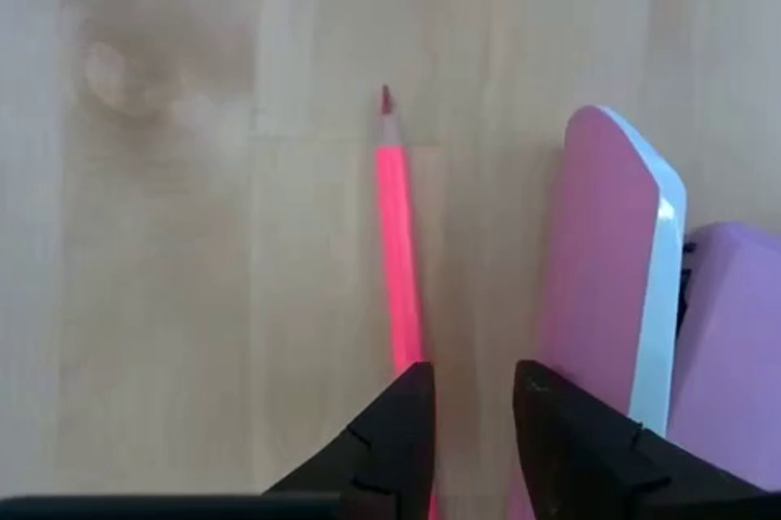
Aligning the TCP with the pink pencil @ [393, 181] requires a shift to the left.
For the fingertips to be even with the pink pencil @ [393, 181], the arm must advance 3 centimetres.
